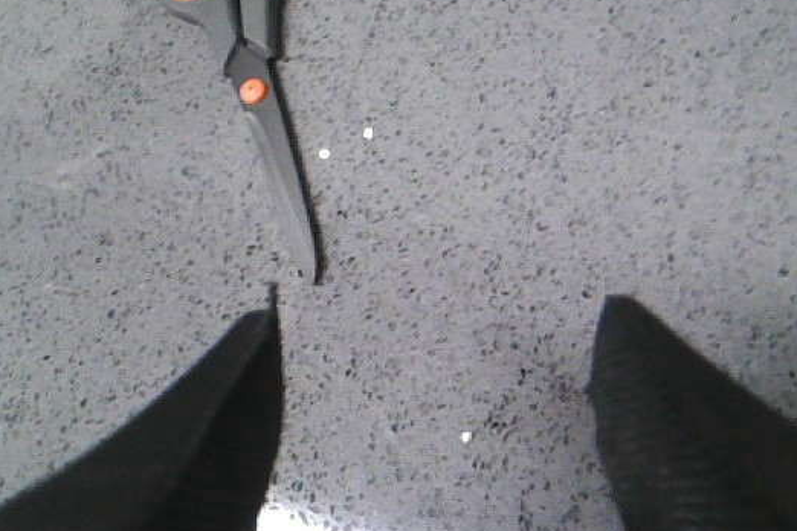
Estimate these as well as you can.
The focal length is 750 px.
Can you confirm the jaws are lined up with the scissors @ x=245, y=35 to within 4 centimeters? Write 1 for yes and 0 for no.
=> 0
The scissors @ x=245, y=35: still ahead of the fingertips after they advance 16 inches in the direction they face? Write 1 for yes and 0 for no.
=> 0
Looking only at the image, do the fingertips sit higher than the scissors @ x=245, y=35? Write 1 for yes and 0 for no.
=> 0
